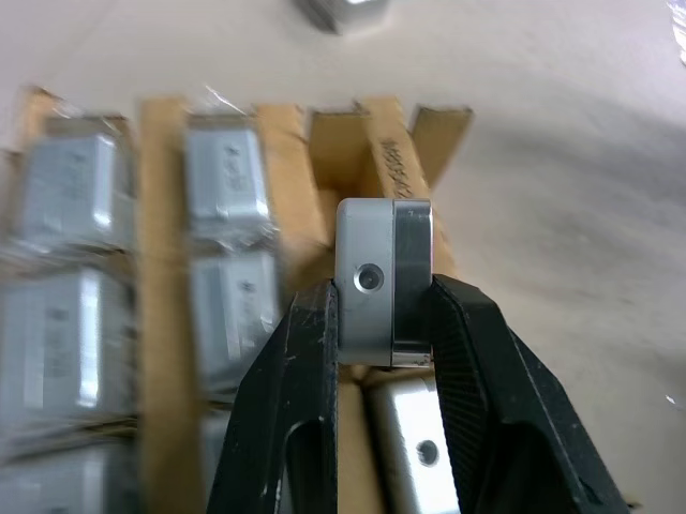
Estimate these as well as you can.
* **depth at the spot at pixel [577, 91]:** 26.3cm
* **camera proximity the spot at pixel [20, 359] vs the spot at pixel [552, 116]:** the spot at pixel [20, 359]
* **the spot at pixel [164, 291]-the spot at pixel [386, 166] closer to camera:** the spot at pixel [164, 291]
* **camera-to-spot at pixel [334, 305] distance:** 9.0cm
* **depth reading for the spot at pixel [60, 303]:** 10.6cm
